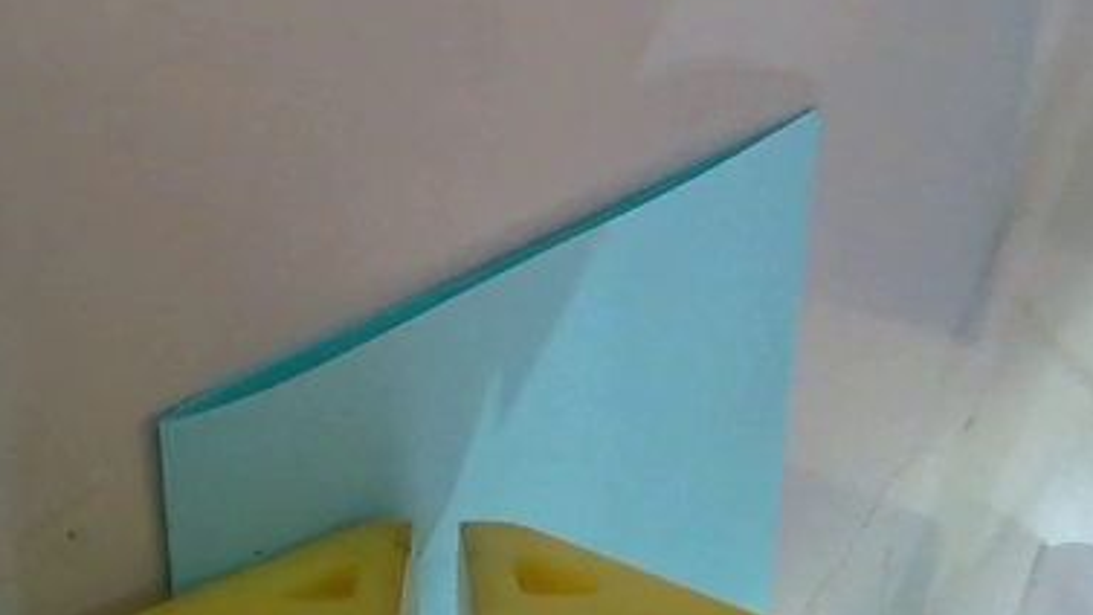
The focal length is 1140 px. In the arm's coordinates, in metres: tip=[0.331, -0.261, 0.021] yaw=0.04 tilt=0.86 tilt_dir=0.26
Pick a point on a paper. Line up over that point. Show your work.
Paper: pixel (581, 390)
Spot straight below the gripper: (388, 555)
Offset right in the picture ≈ 0.027 m
Offset up in the picture ≈ 0.005 m
Picture right, in the arm's axes = (cos(yaw), sin(yaw)) = (cos(0.04), sin(0.04)) = (0.999, 0.040)
Picture up, in the arm's axes = (-sin(yaw), cos(yaw)) = (-0.040, 0.999)
Move = offset right × picture right + offset up × picture up = 0.027 × (0.999, 0.040) + 0.005 × (-0.040, 0.999) = (0.027, 0.006) m
Goal = tip + move = (0.331, -0.261) + (0.027, 0.006) = (0.358, -0.255) m
Length of the move = √(0.027² + 0.006²) = 0.028 m
Lined up before moving (within 0.02 m)? 0.028 ≥ 0.02, so no
